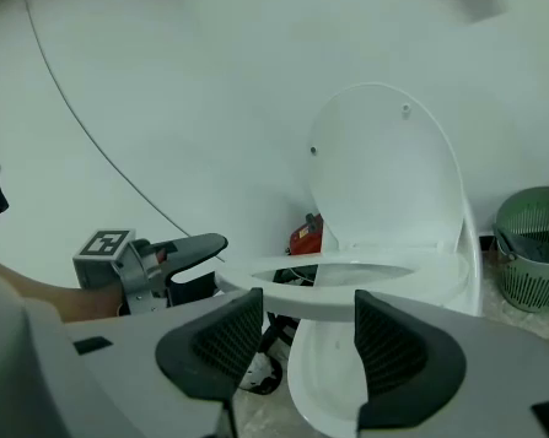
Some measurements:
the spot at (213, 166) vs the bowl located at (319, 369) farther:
The spot at (213, 166)
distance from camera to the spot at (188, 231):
79.6 cm
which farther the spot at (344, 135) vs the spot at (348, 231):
The spot at (348, 231)
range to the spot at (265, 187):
102.8 cm
